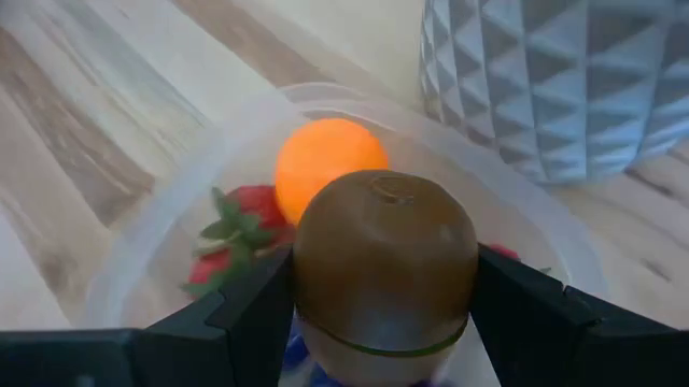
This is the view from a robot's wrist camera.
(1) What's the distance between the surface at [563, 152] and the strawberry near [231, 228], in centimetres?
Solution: 14
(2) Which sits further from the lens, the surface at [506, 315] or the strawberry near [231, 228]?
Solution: strawberry near [231, 228]
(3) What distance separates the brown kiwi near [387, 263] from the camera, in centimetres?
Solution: 8
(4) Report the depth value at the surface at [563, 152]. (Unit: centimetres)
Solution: 13
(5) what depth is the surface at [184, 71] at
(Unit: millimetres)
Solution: 237
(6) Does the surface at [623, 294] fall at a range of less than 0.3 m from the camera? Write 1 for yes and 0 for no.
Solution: 1
